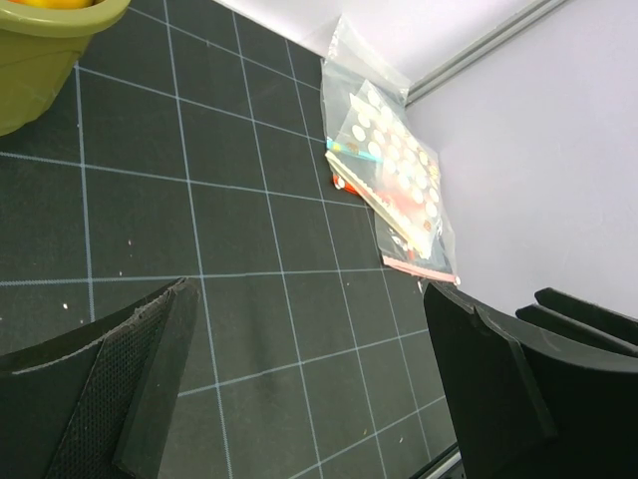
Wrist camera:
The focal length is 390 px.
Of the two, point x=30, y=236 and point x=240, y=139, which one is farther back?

point x=240, y=139

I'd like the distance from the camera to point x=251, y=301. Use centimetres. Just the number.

43.3

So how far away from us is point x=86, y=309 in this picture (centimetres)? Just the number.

31.7

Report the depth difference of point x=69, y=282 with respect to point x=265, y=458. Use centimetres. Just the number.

-6.9

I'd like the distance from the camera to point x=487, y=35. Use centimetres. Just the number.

80.5

